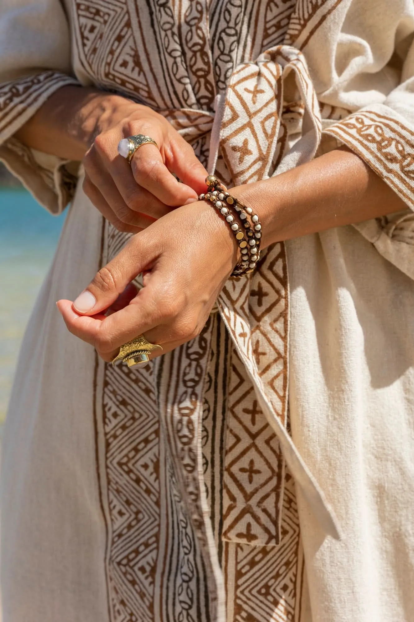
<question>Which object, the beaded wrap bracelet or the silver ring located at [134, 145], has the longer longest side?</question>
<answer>Probably the beaded wrap bracelet.</answer>
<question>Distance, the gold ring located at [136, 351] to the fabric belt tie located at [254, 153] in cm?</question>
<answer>My estimate is 21.8 centimeters.</answer>
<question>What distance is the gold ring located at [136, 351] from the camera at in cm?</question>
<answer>The depth is 71.4 centimeters.</answer>
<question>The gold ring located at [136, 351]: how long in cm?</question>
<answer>Estimated 3.9 centimeters.</answer>
